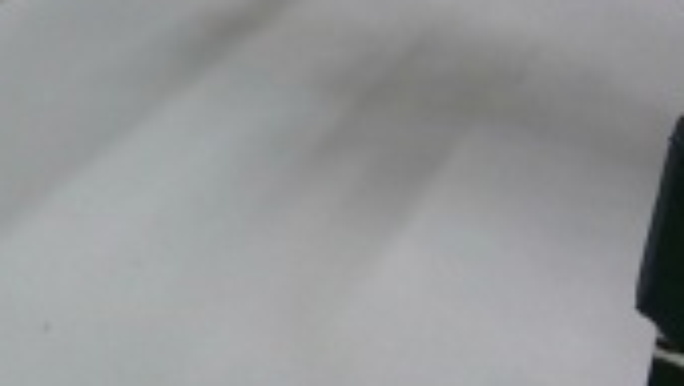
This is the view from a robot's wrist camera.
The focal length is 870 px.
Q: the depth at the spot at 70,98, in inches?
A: 11.5 inches
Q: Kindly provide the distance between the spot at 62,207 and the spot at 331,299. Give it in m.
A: 0.084 meters
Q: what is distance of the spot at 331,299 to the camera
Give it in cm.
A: 26.3 centimeters
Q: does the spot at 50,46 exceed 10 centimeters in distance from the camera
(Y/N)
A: Y
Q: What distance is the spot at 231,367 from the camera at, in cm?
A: 23.1 centimeters
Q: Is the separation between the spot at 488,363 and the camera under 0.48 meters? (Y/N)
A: Y
